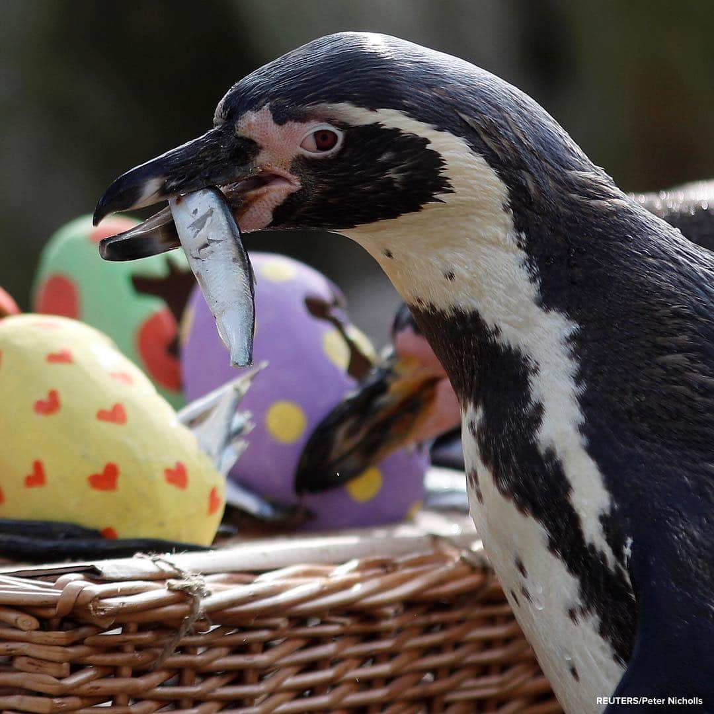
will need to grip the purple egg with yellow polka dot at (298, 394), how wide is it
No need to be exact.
4 in, roughly.

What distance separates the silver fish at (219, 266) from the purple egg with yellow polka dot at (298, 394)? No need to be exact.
My estimate is 12 in.

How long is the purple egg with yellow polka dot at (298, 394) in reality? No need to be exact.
6 in, roughly.

